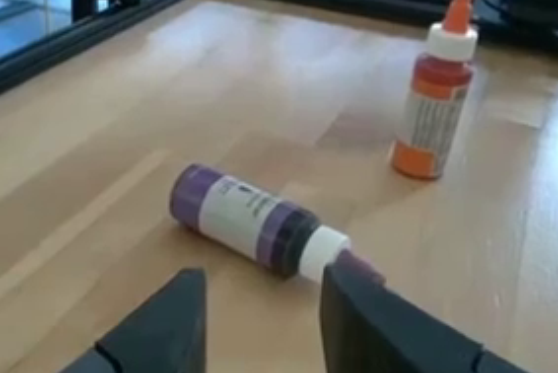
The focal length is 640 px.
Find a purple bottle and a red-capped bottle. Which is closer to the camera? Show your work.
Purple bottle: pixel (257, 223), depth ≈ 32.2 cm
Red-capped bottle: pixel (442, 68), depth ≈ 38.1 cm
Depths: 32.2 < 38.1
Closer to the camera: purple bottle
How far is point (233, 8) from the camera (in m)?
0.72
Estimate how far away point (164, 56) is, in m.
0.59
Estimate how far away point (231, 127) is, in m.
0.47
